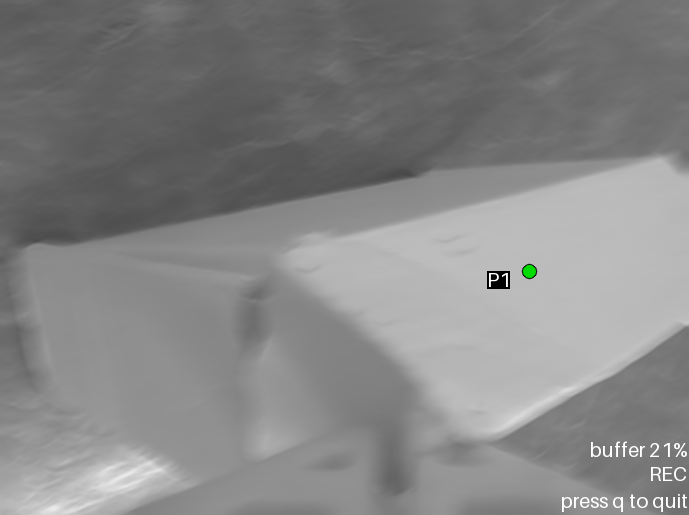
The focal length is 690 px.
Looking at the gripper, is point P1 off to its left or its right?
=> Right.
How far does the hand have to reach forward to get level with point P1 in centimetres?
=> About 3.7cm.
